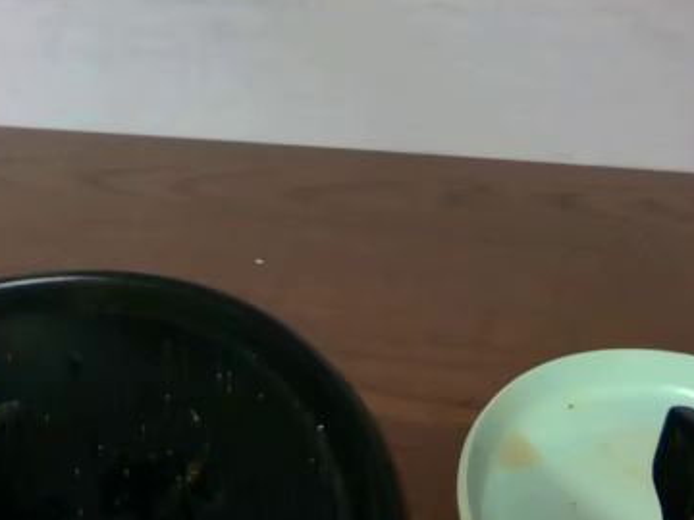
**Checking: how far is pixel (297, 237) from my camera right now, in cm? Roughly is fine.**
50

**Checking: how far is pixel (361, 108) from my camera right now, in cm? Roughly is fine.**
60

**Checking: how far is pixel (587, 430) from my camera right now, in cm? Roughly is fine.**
32

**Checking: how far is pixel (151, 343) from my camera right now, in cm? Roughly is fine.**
38

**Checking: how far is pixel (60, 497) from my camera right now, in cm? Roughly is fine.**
29

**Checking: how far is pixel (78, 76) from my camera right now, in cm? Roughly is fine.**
63

